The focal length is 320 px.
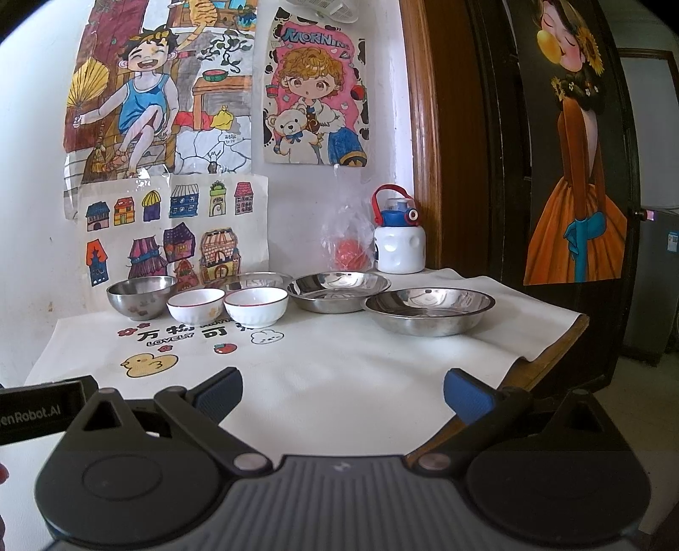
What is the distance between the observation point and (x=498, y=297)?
1.388ft

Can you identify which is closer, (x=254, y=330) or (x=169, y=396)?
(x=169, y=396)

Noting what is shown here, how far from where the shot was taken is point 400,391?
0.221m

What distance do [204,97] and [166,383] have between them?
51.8 cm

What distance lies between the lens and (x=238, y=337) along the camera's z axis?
341 mm

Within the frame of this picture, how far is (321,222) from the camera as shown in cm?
66.4

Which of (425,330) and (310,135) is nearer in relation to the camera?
(425,330)

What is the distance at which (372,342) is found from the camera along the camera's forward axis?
1.022 feet

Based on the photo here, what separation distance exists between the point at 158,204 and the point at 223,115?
212 mm

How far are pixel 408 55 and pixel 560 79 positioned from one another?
626 mm

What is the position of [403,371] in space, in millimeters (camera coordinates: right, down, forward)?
(49, 63, 248)

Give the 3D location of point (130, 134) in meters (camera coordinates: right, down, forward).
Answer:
(-0.376, -0.281, 0.406)

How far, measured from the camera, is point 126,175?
0.421m

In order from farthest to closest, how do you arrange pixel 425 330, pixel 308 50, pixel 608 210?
pixel 608 210
pixel 308 50
pixel 425 330

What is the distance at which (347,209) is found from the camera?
0.686 meters

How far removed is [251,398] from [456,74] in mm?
858

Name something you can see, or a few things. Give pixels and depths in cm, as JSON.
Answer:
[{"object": "steel bowl", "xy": [141, 296], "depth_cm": 38.1}, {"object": "white tablecloth", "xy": [340, 382], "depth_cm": 23.9}, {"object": "white bowls", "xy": [256, 309], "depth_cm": 36.5}, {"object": "red handle", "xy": [376, 208], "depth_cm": 64.1}]

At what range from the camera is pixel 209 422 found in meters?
0.068
